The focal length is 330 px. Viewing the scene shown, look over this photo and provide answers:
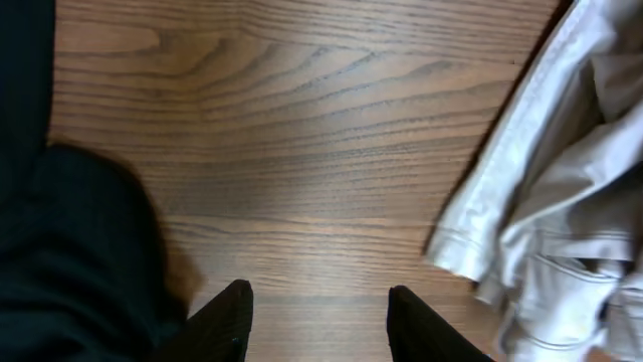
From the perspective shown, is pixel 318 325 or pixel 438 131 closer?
pixel 438 131

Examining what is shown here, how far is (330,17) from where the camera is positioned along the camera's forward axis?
0.659ft

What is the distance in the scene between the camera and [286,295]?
0.886ft

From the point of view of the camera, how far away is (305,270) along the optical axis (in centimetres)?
26.3

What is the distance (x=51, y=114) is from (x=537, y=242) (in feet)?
1.12

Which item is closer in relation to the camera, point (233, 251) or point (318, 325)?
point (233, 251)

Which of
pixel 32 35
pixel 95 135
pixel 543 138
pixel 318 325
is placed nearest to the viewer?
pixel 32 35

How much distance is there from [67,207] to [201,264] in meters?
0.10

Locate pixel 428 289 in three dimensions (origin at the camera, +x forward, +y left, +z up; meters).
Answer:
(0.283, -0.092, -0.093)

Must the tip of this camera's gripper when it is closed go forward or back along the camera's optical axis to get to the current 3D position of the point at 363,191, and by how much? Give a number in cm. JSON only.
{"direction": "forward", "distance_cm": 14.9}

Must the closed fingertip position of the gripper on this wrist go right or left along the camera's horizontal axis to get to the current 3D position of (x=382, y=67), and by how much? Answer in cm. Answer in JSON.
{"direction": "right", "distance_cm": 4.0}

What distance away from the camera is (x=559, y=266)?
22.3 cm

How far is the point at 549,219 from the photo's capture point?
234 mm

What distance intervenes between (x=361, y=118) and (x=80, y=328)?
9.67 inches

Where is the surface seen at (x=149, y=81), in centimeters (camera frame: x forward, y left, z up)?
(20.3, 10.9, 6.3)

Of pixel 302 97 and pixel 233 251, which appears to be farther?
pixel 233 251

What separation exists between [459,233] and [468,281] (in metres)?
0.05

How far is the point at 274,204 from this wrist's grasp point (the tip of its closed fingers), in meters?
0.15

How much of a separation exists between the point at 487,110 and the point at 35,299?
1.108ft

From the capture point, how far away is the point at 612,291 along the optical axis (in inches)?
8.37

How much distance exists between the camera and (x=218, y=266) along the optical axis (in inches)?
9.99

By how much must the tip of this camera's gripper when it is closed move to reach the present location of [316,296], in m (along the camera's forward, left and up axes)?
(0.178, 0.004, -0.062)

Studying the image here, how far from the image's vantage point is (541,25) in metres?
0.21

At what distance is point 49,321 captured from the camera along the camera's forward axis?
225 mm

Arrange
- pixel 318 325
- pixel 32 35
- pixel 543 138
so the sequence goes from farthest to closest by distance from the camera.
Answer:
1. pixel 318 325
2. pixel 543 138
3. pixel 32 35

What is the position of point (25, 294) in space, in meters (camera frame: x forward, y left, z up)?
(0.215, 0.198, -0.075)

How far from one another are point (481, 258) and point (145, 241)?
26.4 centimetres
